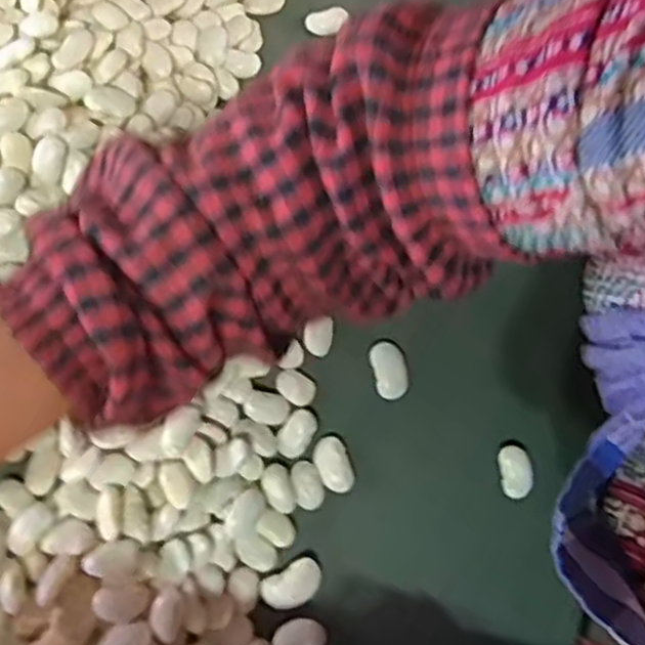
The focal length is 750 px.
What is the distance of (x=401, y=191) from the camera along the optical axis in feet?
0.847

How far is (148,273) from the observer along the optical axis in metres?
0.254

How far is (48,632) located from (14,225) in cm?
19.3

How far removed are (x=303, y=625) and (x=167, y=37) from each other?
31.3cm

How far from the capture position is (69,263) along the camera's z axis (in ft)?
0.833

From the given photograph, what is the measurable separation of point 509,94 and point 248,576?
10.59 inches

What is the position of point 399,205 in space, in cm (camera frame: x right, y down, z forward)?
(2.6, -4.2, 26.0)

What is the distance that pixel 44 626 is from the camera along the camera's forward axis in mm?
374

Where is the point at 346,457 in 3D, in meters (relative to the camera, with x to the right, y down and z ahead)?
(0.011, 0.065, 0.396)

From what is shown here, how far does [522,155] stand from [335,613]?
0.258 metres

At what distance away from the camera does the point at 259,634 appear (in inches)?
15.24

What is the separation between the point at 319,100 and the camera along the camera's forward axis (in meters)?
0.258

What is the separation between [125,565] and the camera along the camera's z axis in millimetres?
368

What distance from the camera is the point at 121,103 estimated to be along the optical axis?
0.374 metres

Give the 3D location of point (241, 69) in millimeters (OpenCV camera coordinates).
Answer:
(-47, -144, 409)

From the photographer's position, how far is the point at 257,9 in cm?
41.8
